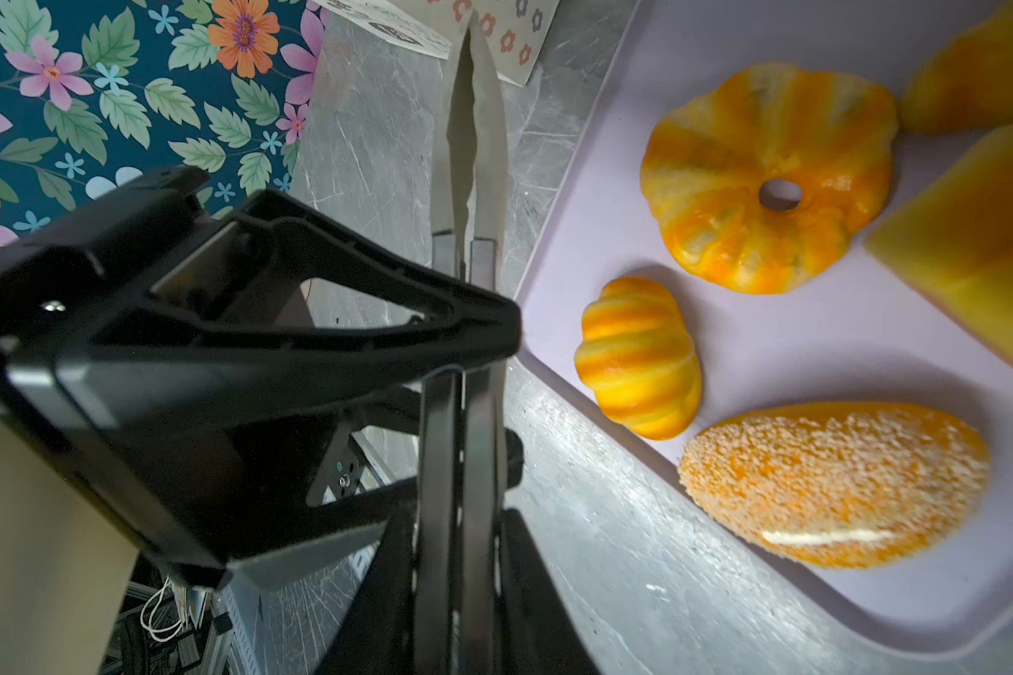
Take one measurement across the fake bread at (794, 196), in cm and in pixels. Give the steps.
Real size ≈ 10.0 cm
Edges: (726, 81), (834, 263)
Size in pixels = sqrt((834 - 726)^2 + (263 - 81)^2) = 212 px
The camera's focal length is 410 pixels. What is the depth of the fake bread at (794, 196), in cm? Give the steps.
Depth = focal length * real size / size in pixels = 410 * 10.0 / 212 = 19.3 cm
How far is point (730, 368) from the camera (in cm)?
24.0
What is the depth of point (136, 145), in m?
0.55
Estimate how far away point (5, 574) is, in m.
0.07
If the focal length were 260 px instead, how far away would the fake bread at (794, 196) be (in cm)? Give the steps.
Depth = focal length * real size / size in pixels = 260 * 10.0 / 212 = 12.3 cm
